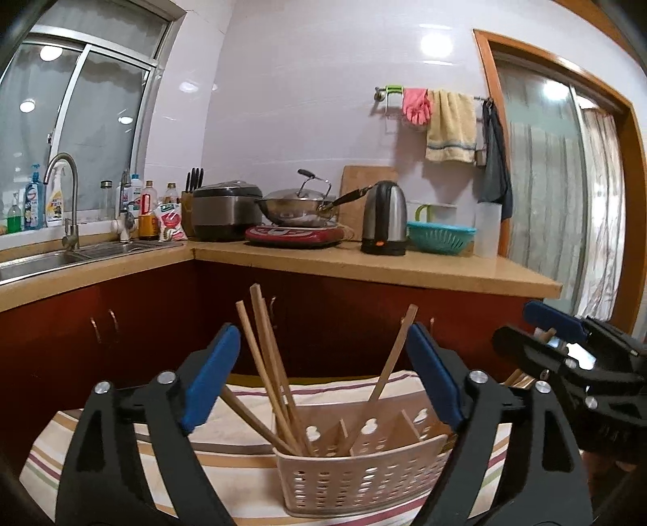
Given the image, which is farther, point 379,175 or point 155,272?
point 379,175

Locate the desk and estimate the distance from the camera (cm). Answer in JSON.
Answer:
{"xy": [364, 267], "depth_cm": 58.9}

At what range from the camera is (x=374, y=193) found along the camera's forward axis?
2.298 feet

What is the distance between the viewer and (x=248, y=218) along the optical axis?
95.3 centimetres

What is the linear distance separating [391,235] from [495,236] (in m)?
0.454

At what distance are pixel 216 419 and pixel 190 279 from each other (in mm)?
563

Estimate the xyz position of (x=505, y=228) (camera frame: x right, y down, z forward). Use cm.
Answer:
(81.8, -15.0, 90.5)

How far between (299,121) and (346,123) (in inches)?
10.00

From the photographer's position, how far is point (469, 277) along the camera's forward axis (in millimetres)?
512

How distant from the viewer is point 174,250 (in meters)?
0.680

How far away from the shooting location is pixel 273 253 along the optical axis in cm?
69.6

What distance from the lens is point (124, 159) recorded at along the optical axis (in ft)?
3.122

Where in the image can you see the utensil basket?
(356, 481)

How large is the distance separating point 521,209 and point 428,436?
4.699 feet

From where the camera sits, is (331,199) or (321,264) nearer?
(321,264)

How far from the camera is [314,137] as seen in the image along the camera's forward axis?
114.7 centimetres

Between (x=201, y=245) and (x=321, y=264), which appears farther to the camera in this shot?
(x=201, y=245)

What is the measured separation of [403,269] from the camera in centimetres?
56.2

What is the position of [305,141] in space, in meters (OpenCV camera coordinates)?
(-0.096, -0.609, 1.165)

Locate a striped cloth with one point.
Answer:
(149, 464)
